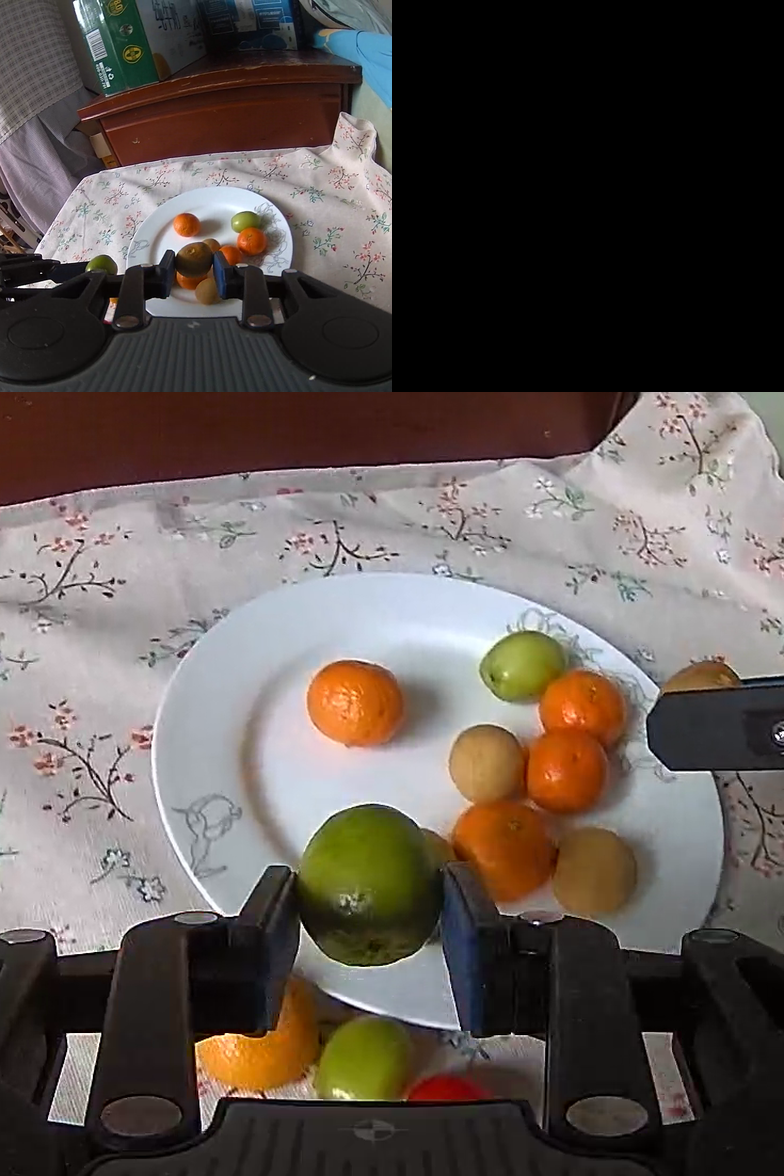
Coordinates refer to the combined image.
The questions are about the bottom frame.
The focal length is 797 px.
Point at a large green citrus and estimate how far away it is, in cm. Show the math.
Position in the image: (368, 879)
Endpoints: (368, 803), (368, 967)
Size in the image = 967 - 803 = 164 px
Actual size ≈ 3.0 cm
Depth = focal length * actual size / size in the image = 797 * 3.0 / 164 = 14.6 cm
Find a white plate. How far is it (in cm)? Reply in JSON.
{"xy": [246, 724], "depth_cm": 27.7}
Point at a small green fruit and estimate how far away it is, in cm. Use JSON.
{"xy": [363, 1057], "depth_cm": 18.5}
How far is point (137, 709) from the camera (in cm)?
28.2
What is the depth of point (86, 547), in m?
0.337
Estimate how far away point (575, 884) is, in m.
0.232
